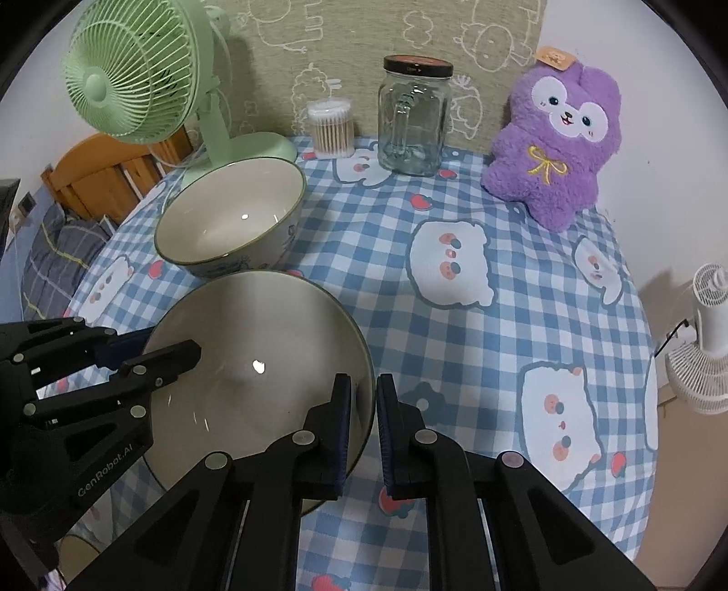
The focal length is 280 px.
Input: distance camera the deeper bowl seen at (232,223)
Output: 8.8 in, roughly.
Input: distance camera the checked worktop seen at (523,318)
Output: 7.9 in, roughly.
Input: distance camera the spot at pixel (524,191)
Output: 9.6 in, roughly.
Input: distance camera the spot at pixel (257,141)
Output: 12.8 in, roughly.
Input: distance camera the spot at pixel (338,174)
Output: 11.9 in, roughly.
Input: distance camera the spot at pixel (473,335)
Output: 7.7 in, roughly.
